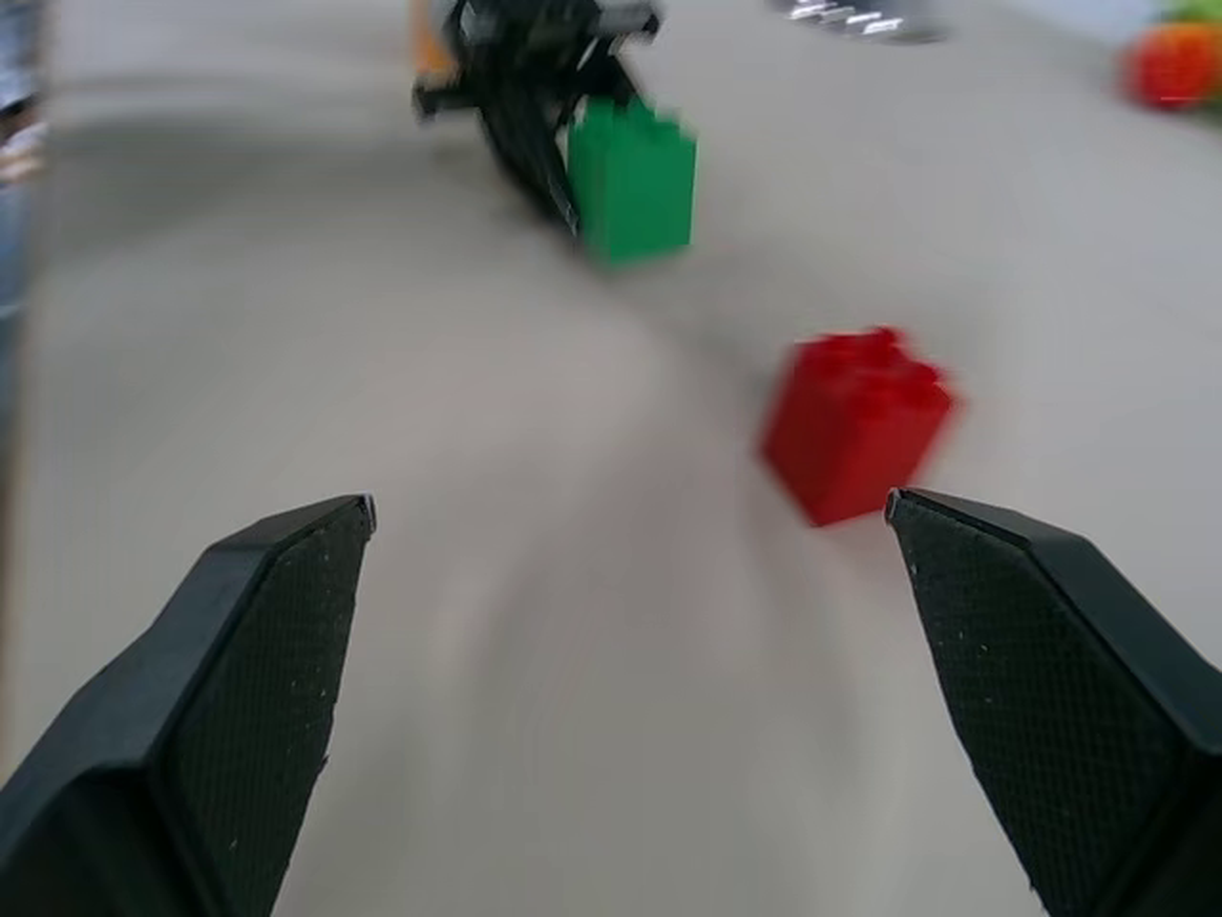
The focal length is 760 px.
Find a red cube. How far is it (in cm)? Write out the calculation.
Pixel: (863, 409)
Edge pixels: (783, 484), (910, 357)
Span in the image = sqrt((910 - 783)^2 + (484 - 357)^2) = 180 px
Physical span ≈ 4.5 cm
Depth = focal length * physical span / span in the image = 760 * 4.5 / 180 = 19.0 cm
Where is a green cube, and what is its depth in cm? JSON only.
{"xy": [631, 153], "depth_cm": 24.4}
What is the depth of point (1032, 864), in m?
0.071
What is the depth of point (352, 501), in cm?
9.7
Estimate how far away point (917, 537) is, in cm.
9.7
